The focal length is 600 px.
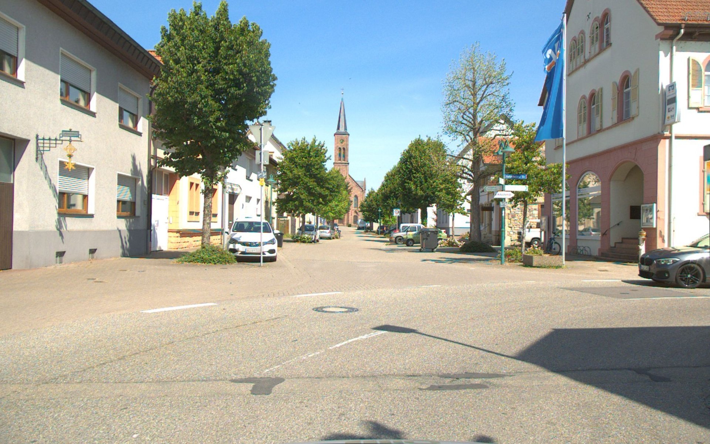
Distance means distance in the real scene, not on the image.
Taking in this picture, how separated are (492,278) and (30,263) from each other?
12.0 meters

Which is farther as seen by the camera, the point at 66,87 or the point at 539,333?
the point at 66,87

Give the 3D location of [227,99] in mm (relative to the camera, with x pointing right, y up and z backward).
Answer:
(-4757, 4029, -21258)

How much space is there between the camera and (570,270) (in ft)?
62.5

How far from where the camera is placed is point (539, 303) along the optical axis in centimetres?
1127

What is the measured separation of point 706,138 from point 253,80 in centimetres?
1657

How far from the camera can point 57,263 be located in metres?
16.6

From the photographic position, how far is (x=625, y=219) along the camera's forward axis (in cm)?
2637

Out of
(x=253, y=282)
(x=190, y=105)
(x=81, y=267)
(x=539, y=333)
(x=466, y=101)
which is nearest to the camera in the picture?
(x=539, y=333)

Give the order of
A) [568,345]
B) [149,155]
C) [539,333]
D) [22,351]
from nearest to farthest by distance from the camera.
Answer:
[22,351] < [568,345] < [539,333] < [149,155]

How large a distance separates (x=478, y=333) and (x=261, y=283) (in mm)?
6858

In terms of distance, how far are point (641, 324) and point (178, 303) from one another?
7494mm

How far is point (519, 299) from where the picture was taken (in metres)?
11.7

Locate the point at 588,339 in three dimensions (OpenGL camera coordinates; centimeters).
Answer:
(296, -150, -778)

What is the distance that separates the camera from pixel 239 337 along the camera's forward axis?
7515mm

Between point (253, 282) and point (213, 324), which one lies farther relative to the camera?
point (253, 282)

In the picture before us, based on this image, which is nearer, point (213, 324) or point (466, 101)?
point (213, 324)

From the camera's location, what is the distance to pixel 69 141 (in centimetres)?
1722

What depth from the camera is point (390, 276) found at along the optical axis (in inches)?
643

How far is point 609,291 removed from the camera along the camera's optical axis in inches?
528

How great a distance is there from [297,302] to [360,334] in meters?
3.28

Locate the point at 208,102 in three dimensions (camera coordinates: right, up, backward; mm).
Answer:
(-4618, 3351, -18107)

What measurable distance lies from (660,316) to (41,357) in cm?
897
